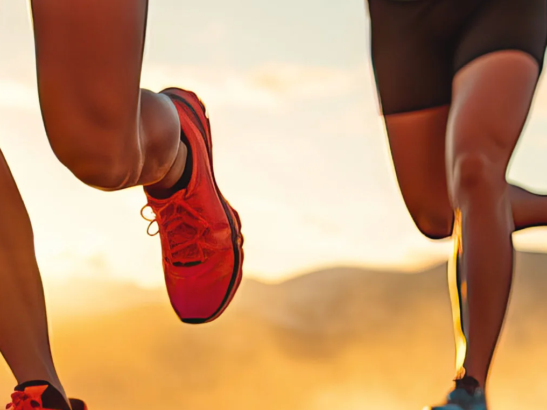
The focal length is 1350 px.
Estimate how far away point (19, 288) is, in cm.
156.6
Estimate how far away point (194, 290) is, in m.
1.82
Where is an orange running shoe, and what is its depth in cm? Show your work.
Position in the image: (198, 226)
Edges: (187, 91), (204, 320)
Size in pixels = sqrt((204 - 187)^2 + (320 - 91)^2) = 230 px
Real size: about 30.5 cm
Distance = focal length * real size / size in pixels = 1350 * 30.5 / 230 = 179.0 cm
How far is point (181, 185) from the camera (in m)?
1.76
